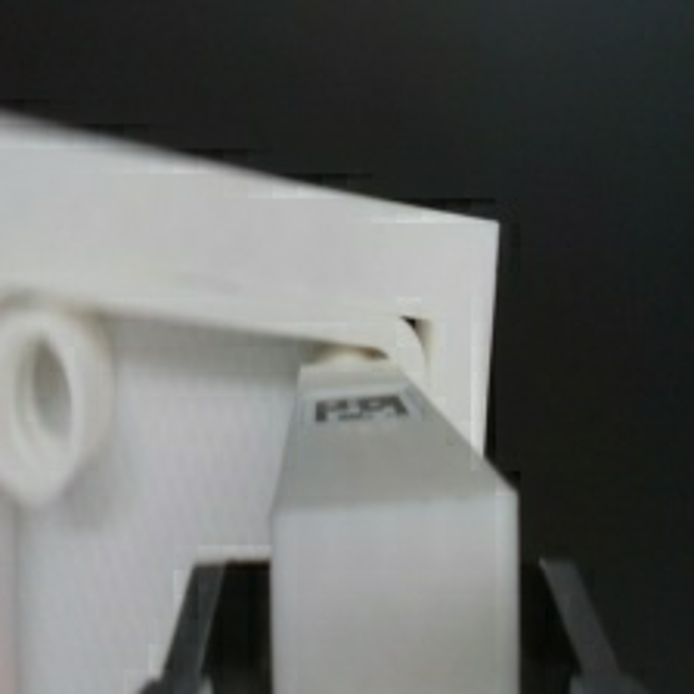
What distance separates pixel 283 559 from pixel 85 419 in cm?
11.7

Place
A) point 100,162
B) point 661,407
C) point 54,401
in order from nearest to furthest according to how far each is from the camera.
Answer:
point 100,162 < point 54,401 < point 661,407

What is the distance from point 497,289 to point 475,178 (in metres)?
0.026

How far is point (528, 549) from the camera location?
0.197 m

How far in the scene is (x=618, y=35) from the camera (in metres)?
0.187

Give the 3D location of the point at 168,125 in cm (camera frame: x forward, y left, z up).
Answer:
(17.8, 6.6, 4.4)

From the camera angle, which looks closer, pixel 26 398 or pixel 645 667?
pixel 26 398

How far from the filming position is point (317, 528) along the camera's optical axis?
0.211 feet

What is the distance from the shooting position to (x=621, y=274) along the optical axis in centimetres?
19.3

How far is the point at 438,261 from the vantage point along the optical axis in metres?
0.161

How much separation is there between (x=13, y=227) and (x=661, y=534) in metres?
0.244

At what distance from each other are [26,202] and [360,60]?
113 mm

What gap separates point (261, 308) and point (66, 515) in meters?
0.090

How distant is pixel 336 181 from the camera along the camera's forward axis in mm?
183

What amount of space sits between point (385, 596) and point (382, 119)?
0.136 metres

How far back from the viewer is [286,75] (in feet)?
0.590

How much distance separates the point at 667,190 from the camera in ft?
0.629

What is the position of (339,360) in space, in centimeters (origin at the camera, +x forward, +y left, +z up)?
(16.7, 0.4, -0.4)

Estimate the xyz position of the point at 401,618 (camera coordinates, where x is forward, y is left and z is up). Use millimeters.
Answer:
(65, -6, -21)

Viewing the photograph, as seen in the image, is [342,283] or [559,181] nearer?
[342,283]

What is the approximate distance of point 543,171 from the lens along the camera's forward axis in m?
0.188

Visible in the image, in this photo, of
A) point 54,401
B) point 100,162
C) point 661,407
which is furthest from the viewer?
point 661,407

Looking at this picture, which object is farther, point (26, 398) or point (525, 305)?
point (525, 305)
